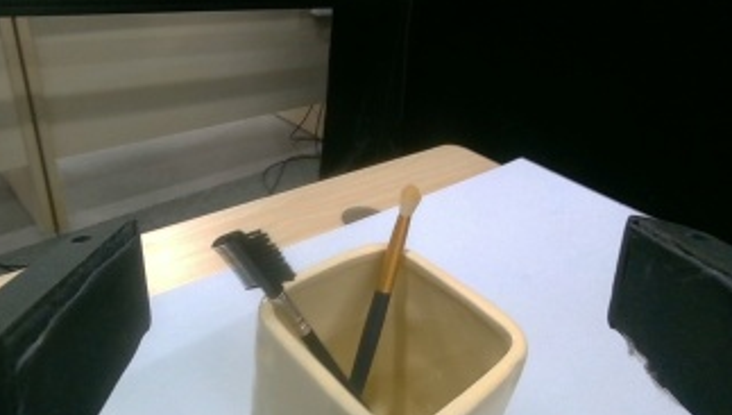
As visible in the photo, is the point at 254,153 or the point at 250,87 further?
the point at 254,153

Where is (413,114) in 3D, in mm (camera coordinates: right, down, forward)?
(142, -282, 1503)

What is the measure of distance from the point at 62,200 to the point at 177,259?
1.153 m

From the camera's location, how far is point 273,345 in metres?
0.169

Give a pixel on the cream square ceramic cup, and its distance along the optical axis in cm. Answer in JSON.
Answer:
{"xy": [381, 384], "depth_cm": 25.1}

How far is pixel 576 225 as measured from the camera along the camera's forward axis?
493 mm

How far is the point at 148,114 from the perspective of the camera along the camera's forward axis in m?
1.375

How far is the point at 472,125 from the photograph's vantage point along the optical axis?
1.352m

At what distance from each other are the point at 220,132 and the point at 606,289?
169.8 cm

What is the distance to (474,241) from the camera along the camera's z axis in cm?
44.0

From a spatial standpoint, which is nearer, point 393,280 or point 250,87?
point 393,280

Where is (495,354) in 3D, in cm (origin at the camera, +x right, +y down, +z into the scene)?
(5.0, 5.7, 19.6)

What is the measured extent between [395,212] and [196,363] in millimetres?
238

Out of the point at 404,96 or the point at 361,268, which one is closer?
the point at 361,268

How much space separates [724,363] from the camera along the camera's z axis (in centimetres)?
7.5

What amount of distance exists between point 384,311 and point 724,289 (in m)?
0.152

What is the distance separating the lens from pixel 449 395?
0.225 meters

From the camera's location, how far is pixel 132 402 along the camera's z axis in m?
0.251
